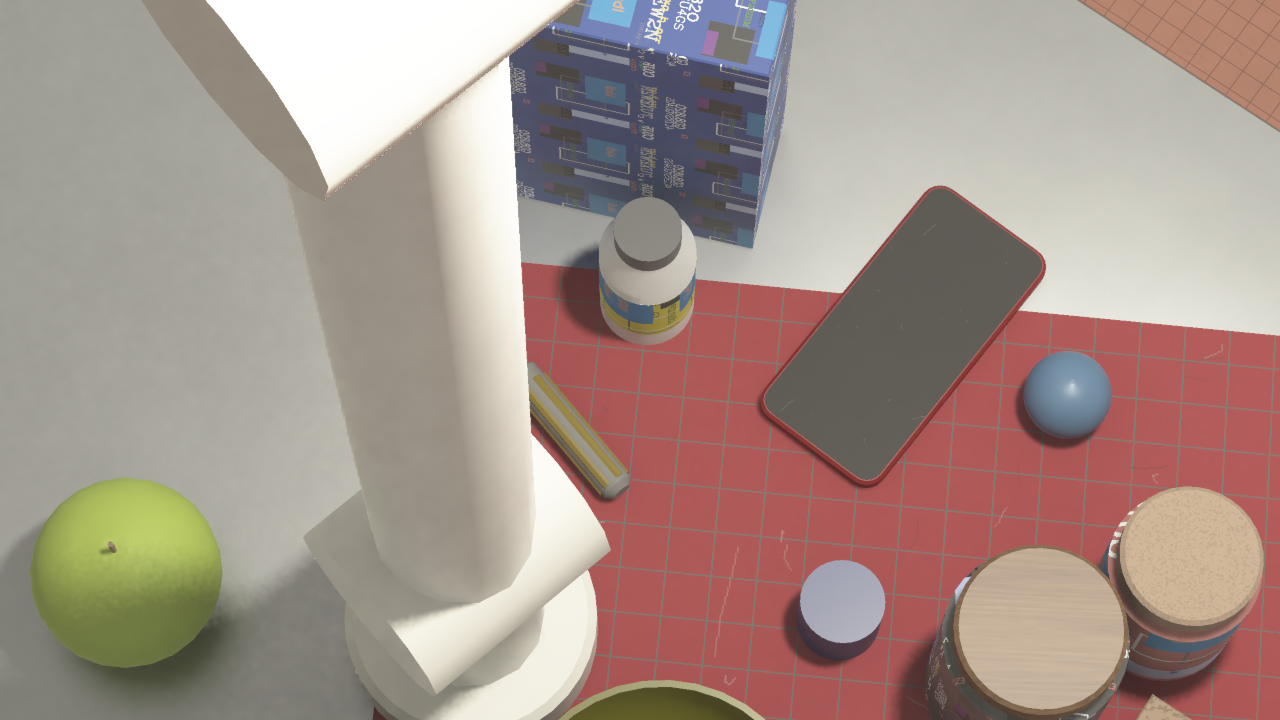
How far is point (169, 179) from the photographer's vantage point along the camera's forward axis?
63.42 inches

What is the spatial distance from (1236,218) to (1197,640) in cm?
24.1

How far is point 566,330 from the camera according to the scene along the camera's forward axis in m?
1.587

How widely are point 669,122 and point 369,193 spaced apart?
1.918 ft

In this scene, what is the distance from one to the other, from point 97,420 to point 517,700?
9.54 inches

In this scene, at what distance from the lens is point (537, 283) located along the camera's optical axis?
1594 millimetres

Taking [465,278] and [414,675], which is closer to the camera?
[465,278]

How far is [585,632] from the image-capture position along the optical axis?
4.946 ft

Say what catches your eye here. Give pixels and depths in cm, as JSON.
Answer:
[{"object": "jar", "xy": [1029, 640], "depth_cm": 142.3}, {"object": "phone", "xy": [902, 336], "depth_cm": 157.8}]

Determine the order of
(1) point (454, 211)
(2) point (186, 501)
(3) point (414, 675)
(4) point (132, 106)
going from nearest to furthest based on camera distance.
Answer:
(1) point (454, 211) < (3) point (414, 675) < (2) point (186, 501) < (4) point (132, 106)

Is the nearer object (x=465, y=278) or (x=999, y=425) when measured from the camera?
(x=465, y=278)

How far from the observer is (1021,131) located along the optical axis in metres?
1.619

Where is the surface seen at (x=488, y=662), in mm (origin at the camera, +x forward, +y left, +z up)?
(1462, 65, -129)

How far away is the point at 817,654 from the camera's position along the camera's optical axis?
1540mm

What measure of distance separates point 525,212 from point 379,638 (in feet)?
0.891

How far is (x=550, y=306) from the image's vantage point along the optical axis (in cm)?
159.1

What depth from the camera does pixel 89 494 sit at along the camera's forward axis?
1.496m

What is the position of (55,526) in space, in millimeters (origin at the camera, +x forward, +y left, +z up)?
(1491, 254, -72)
